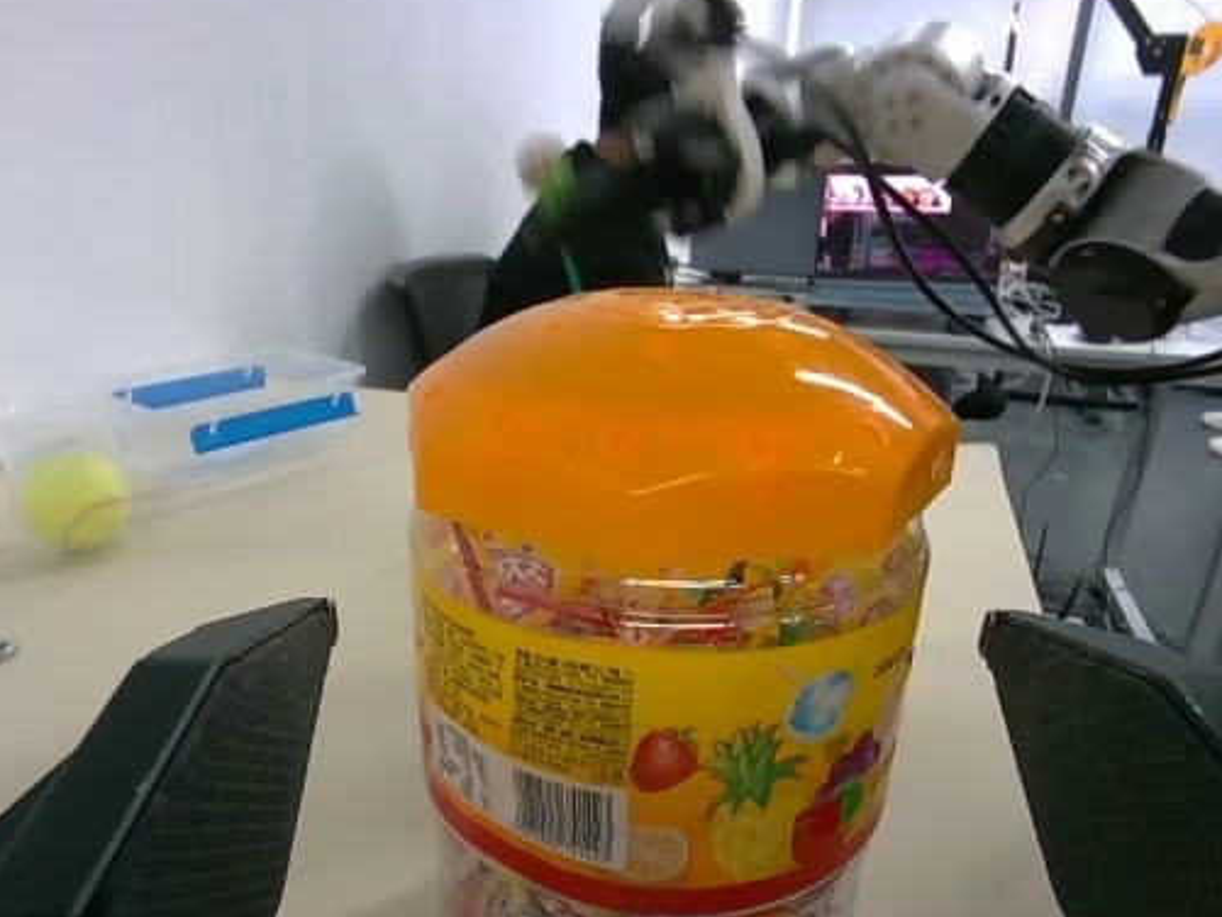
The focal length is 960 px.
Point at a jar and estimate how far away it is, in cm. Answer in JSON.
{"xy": [679, 484], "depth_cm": 18.1}
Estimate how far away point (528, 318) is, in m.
0.23
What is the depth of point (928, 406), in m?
0.21
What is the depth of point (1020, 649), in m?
0.10
